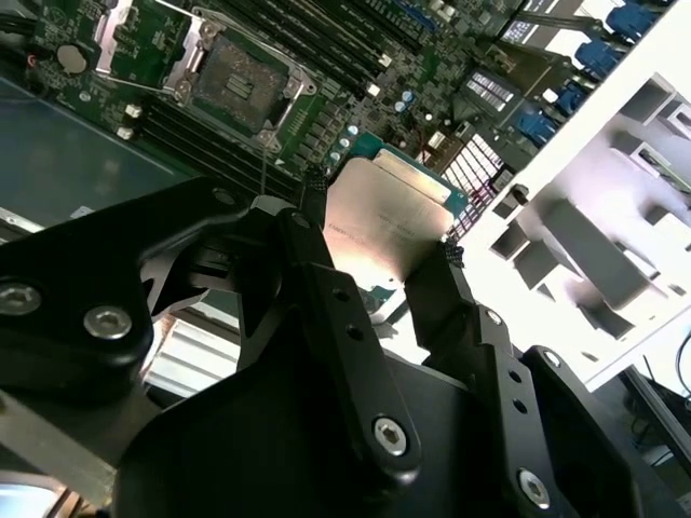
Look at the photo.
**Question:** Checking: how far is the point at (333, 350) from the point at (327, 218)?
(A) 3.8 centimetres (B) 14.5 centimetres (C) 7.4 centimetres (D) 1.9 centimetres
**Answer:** (C) 7.4 centimetres

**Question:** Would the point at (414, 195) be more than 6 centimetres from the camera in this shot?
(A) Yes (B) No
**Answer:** (A) Yes

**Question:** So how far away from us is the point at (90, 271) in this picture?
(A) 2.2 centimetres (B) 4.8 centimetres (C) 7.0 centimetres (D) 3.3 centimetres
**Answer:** (C) 7.0 centimetres

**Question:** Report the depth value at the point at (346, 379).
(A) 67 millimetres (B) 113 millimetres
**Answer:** (A) 67 millimetres

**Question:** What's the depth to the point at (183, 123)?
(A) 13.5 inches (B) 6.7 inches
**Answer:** (A) 13.5 inches

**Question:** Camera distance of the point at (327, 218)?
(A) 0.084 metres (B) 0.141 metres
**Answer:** (B) 0.141 metres

